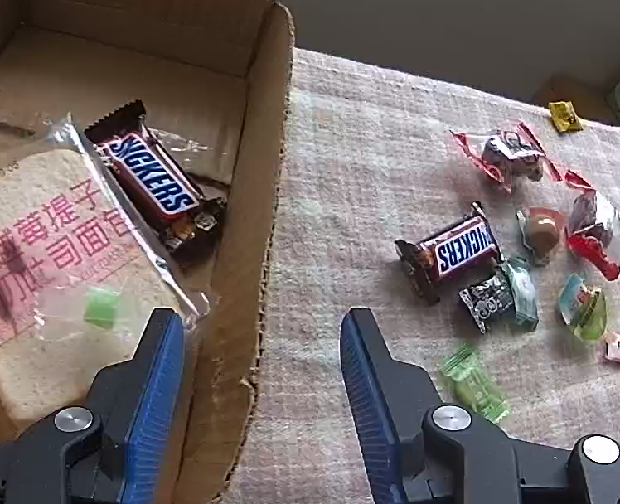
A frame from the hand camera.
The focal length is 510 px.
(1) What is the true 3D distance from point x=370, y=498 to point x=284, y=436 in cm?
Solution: 5.1 cm
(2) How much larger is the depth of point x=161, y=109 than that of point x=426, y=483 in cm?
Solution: 18.9 cm
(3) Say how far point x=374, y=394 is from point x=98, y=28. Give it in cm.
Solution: 26.8 cm
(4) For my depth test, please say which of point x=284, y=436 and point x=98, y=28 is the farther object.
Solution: point x=98, y=28
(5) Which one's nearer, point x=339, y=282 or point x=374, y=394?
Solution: point x=374, y=394
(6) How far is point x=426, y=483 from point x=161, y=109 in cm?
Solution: 24.2 cm
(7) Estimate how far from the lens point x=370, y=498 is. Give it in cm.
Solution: 21.7 cm
